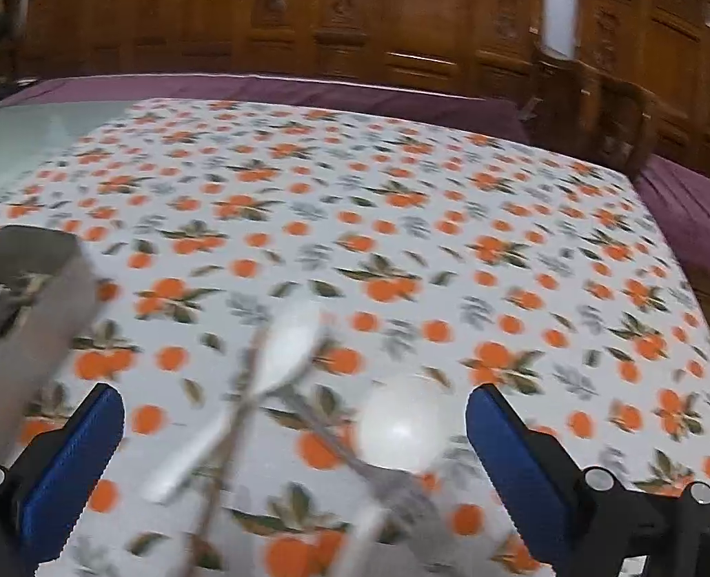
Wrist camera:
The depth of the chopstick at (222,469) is 21 centimetres.
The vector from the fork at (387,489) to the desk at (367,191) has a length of 31 centimetres.
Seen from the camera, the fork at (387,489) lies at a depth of 21 centimetres.
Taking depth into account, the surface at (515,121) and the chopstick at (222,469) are 107 centimetres apart.
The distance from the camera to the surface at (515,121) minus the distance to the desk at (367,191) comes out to 55 centimetres.
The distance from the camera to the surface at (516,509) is 8 centimetres.
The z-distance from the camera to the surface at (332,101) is 99 centimetres.
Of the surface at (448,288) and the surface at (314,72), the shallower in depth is the surface at (448,288).
